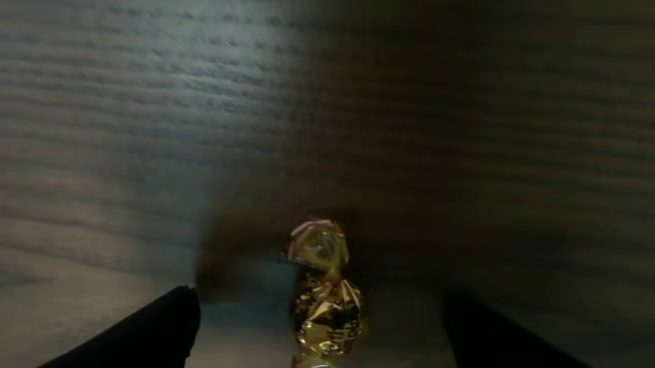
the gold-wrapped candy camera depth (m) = 0.090
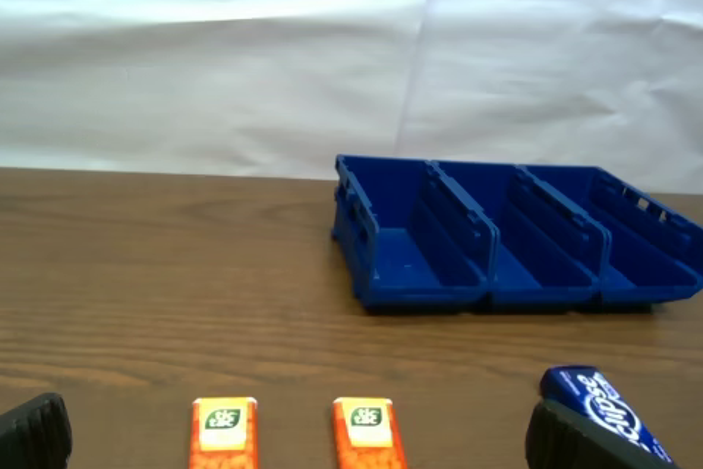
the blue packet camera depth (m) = 0.308
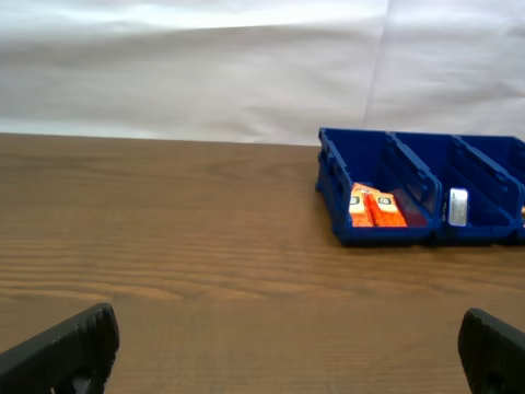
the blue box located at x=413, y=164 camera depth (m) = 0.403
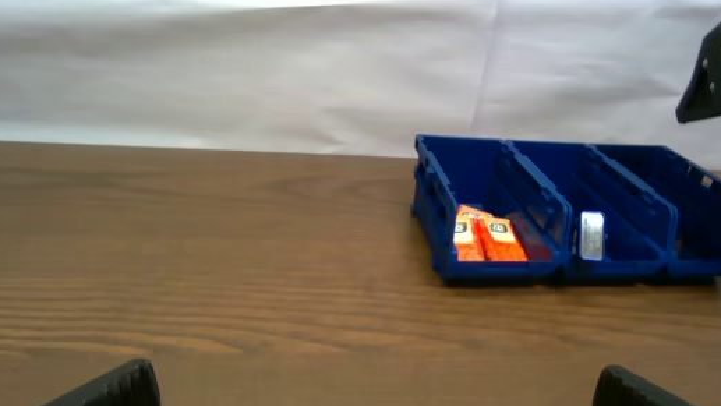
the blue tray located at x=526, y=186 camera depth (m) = 0.421
